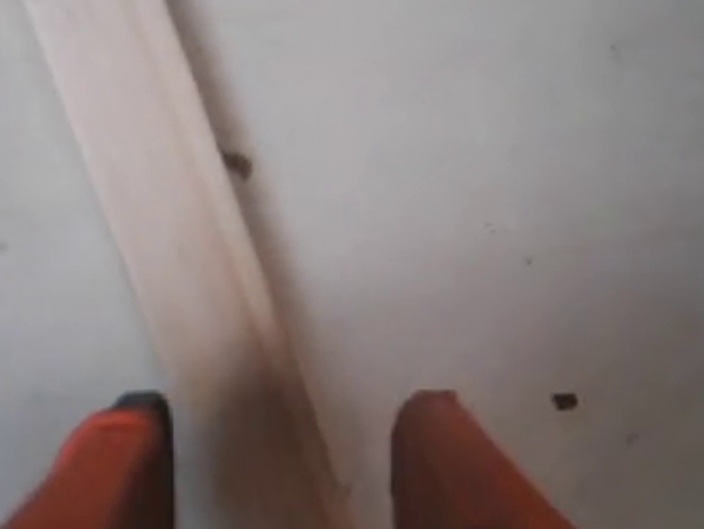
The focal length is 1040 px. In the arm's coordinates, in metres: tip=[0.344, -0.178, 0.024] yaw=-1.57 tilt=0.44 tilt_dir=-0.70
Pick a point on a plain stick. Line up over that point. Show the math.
Plain stick: pixel (208, 322)
Going straight down, the gripper lands at: (231, 408)
Gap right in the image ≈ -0.003 m
Gap up in the image ≈ 0.011 m
Image right, in the arm's axes = (cos(yaw), sin(yaw)) = (cos(-1.57), sin(-1.57)) = (0.001, -1.000)
Image up, in the arm's axes = (-sin(yaw), cos(yaw)) = (1.000, 0.001)
Move = gap right × image right + gap up × image up = -0.003 × (0.001, -1.000) + 0.011 × (1.000, 0.001) = (0.011, 0.003) m
Goal = tip + move = (0.344, -0.178) + (0.011, 0.003) = (0.355, -0.175) m
Length of the move = √(0.011² + 0.003²) = 0.011 m
Lined up already (within 0.02 m)? 0.011 < 0.02, so yes
